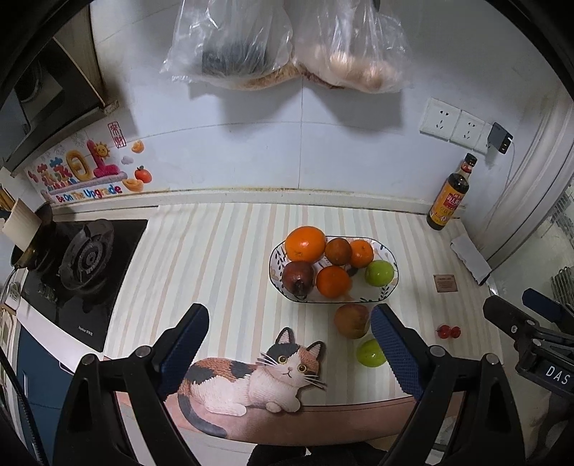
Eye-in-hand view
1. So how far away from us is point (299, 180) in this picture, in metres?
0.530
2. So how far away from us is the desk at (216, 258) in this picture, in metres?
0.484
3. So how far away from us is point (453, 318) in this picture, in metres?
0.385
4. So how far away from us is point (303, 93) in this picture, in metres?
0.346
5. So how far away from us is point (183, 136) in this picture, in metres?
0.422
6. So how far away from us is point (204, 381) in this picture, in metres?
0.327
